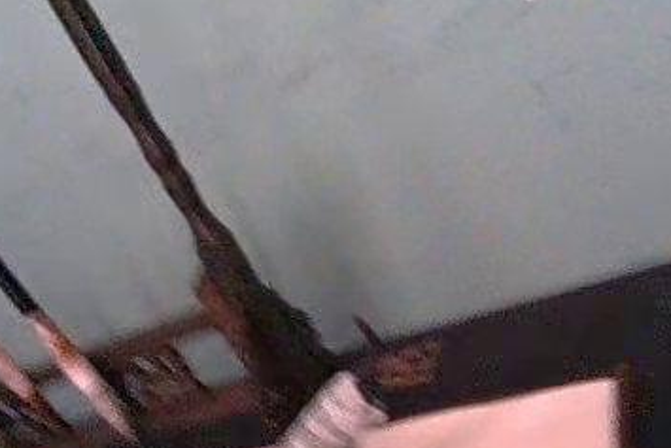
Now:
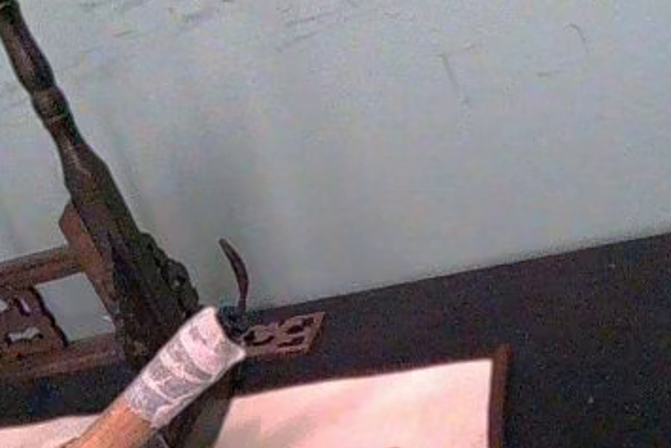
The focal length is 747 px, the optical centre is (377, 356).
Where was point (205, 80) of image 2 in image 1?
[309, 134]
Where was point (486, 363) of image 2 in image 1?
[607, 384]
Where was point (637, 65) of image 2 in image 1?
out of view
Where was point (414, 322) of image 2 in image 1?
[531, 344]
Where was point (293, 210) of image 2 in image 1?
[403, 245]
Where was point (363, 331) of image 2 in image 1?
[481, 357]
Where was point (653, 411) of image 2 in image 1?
out of view
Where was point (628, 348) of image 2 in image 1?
out of view
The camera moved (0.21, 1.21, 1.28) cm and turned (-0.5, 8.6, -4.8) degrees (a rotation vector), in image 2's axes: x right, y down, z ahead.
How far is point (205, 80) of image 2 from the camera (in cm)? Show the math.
Same point in image 1: (309, 134)
Lens distortion: small
Corrected for the turn = (309, 134) rotated by (0.5, -8.6, 4.8) degrees = (213, 112)
Disparity in y = 112 - 80 = 32 px
Pixels from centre = 112 - 356 = -244 px
Depth = (focal length * move down - pixels from centre * move ahead) / disparity = (747 * 1.21 - (-244) * 1.28) / 32 = (903.87 - (-312.32)) / 32 = 1216.19 / 32 = 38.0 cm
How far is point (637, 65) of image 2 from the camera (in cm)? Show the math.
Same point in image 1: out of view, so can't triangulate
Depth: about 34.3 cm
